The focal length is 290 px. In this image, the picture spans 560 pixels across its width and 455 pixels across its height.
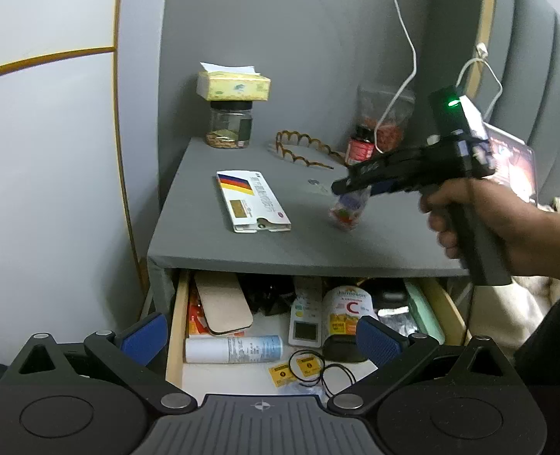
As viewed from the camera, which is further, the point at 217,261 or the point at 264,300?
the point at 264,300

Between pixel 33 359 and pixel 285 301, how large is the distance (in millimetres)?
368

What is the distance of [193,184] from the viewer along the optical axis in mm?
427

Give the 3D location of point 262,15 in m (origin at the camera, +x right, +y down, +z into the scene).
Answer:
(-0.028, -0.455, 0.497)

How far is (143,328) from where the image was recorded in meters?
0.102

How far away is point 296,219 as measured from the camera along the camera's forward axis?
378mm

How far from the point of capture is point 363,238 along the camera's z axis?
359mm

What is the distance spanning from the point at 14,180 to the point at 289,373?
401mm

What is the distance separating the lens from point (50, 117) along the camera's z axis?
0.244 metres

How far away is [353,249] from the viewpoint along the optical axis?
1.099ft

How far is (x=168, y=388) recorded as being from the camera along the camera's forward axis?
0.061 m

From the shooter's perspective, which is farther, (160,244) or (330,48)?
(330,48)

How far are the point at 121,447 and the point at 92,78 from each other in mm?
451

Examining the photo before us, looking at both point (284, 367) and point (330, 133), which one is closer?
point (284, 367)

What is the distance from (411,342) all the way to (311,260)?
8.68 inches

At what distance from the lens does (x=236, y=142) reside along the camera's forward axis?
0.577 m

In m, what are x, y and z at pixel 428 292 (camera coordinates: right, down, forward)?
(0.260, 0.109, 0.449)
